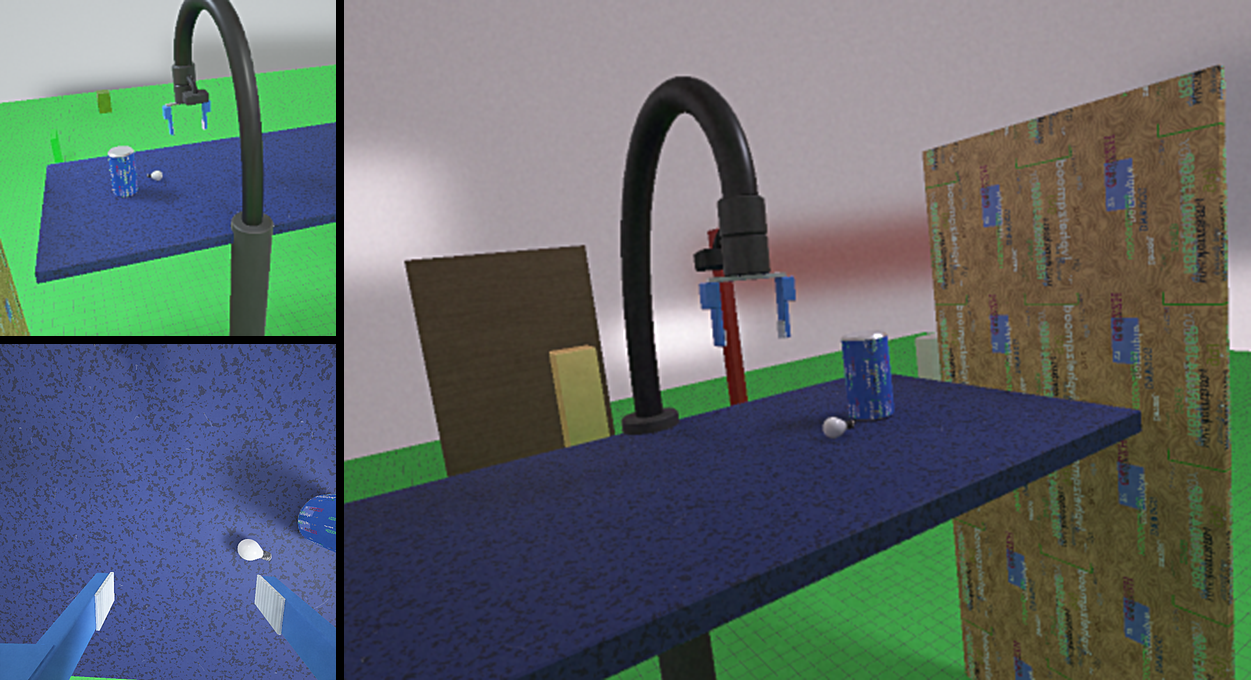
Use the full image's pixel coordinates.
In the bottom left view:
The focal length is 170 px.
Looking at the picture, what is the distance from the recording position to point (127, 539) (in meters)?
0.25

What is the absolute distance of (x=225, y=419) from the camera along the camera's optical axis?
0.708ft

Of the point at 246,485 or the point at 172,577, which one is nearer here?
the point at 246,485

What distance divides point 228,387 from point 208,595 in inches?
10.91

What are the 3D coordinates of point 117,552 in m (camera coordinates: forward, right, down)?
(0.250, -0.074, 0.059)

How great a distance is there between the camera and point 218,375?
20.9 centimetres

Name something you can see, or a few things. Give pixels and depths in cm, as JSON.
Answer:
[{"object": "bulb", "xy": [252, 550], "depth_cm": 21.2}]

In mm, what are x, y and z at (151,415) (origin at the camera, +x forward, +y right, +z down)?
(220, -21, -123)

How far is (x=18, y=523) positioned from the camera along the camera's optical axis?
0.25m

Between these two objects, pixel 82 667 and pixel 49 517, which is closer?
pixel 49 517

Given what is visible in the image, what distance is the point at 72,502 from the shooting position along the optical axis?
0.796 ft

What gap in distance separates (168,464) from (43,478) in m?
0.18

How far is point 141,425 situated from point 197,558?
19.5 cm

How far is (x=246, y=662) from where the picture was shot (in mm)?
266

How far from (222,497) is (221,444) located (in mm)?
68

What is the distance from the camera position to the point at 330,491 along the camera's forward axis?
222 millimetres

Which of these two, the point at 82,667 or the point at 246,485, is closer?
the point at 246,485

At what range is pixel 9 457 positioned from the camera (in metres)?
0.24
